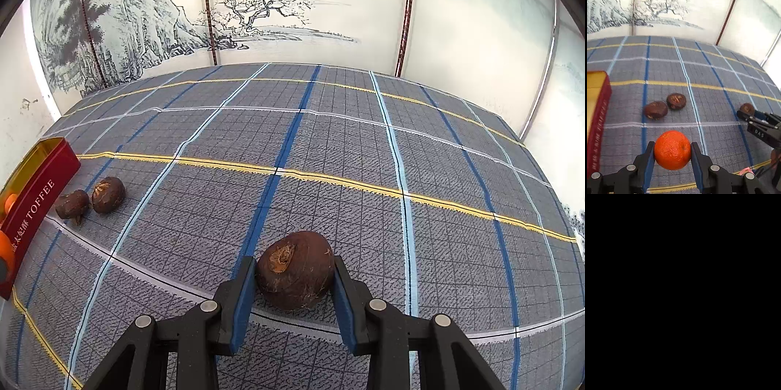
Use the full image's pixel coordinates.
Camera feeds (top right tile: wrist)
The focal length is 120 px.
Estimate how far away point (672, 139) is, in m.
0.103
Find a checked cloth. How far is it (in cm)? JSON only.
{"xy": [711, 75], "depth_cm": 33.1}
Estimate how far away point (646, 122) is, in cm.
20.8
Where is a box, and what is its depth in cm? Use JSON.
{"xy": [598, 130], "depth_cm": 15.9}
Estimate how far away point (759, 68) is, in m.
0.503
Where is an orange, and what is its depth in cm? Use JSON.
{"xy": [672, 149], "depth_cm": 9.7}
